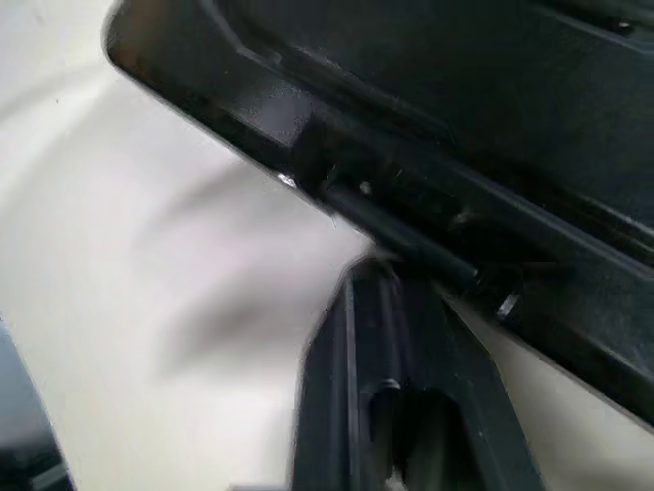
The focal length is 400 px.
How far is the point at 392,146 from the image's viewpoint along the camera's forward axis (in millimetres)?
77

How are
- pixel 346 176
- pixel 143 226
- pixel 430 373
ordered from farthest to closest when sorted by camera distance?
pixel 143 226 → pixel 346 176 → pixel 430 373

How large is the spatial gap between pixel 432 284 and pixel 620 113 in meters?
0.043

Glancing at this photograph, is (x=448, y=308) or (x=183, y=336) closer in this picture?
(x=448, y=308)

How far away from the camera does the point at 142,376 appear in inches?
4.10

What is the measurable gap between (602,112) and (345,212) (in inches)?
1.92

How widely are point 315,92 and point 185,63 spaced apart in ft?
0.118

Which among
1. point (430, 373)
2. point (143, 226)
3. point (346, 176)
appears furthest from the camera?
point (143, 226)

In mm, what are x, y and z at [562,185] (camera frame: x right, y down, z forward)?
(41, -10, 69)

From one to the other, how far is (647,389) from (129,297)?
11.7 centimetres

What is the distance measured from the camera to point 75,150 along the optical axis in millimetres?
125

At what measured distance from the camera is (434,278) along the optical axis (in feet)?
0.245

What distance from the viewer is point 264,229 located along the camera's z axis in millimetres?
101

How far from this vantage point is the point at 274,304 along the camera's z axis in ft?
0.329

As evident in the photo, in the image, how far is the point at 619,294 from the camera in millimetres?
63

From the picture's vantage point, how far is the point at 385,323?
66mm

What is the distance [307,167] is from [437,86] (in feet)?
0.103

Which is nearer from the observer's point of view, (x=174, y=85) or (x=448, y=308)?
(x=448, y=308)

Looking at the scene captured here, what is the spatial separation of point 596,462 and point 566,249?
0.123 feet

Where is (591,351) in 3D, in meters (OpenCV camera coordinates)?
(0.043, 0.017, 0.063)

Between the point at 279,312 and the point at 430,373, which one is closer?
the point at 430,373

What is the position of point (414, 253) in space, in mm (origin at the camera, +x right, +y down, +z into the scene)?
(17, 2, 76)

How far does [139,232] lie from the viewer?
0.115 m
